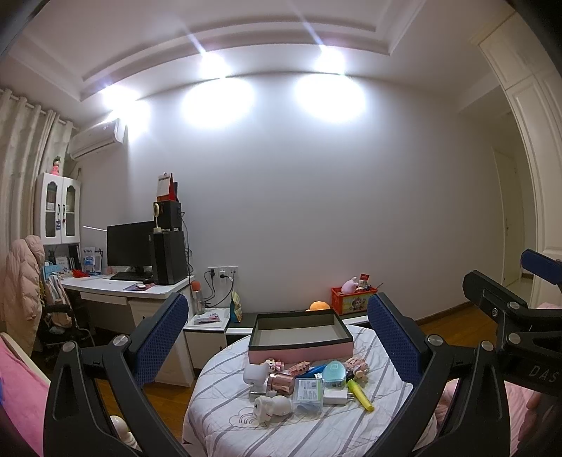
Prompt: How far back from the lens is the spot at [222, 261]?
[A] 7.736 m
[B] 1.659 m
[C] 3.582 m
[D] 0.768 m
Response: B

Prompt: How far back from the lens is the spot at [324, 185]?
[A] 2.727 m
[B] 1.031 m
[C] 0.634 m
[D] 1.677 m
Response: D

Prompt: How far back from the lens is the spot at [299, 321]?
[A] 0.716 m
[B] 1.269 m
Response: A

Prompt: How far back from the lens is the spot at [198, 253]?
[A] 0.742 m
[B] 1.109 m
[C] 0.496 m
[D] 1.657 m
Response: D

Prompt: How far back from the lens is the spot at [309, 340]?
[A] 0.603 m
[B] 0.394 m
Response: A

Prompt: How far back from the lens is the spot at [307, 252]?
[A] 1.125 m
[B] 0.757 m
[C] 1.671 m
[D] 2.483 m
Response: C

